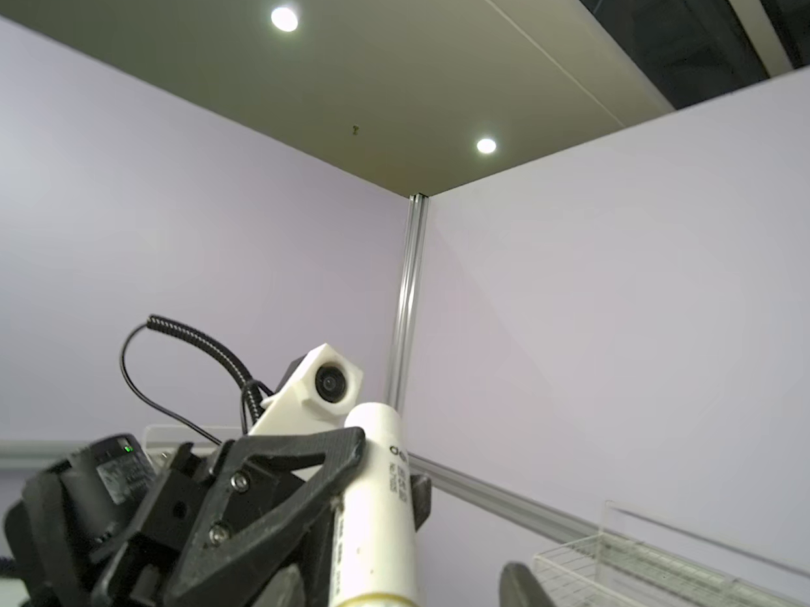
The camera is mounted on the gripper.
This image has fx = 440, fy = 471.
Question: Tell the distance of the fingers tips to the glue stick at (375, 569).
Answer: It's 1.9 cm.

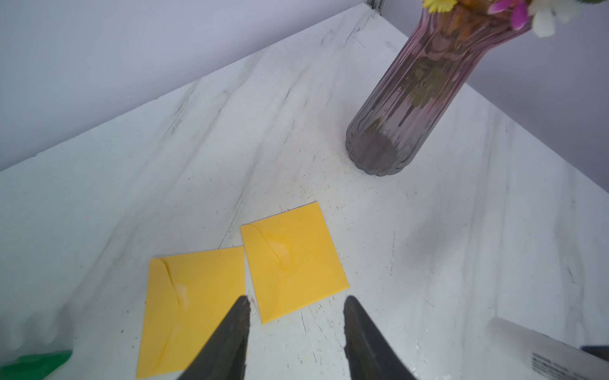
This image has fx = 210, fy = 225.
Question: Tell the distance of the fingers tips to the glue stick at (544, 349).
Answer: It's 17.9 cm.

